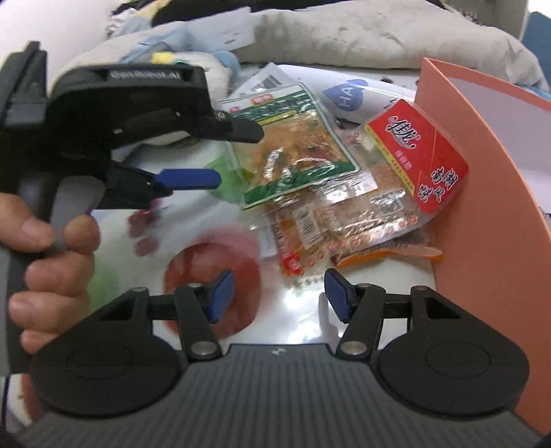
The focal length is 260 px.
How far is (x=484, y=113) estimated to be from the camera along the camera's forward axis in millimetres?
195

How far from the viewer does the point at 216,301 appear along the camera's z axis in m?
0.097

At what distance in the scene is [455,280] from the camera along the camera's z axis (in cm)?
14.0

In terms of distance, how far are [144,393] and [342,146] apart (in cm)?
21.0

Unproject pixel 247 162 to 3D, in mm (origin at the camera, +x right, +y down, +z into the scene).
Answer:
(-28, -44, 218)

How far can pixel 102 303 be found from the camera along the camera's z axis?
6.94 inches

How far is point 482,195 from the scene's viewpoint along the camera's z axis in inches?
4.47

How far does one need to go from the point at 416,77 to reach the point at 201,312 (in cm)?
48.7

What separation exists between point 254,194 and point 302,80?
0.545 feet

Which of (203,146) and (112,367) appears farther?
(203,146)

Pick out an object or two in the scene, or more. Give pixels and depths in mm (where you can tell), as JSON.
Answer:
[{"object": "orange box", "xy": [482, 241], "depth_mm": 113}, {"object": "red packet", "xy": [416, 151], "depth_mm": 173}, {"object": "green packet", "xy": [292, 144], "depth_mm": 215}, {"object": "orange packet", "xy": [389, 253], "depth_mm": 186}, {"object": "fruit-print sheet", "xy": [213, 272]}]

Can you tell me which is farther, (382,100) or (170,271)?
(382,100)

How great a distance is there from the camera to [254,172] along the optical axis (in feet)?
0.689

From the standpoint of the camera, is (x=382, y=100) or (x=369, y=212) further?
(x=382, y=100)

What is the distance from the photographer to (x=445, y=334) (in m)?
0.053

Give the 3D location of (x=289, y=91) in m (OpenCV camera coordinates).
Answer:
(0.011, -0.133, 0.258)

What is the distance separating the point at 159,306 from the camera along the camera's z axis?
81 millimetres

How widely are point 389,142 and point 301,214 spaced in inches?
3.80
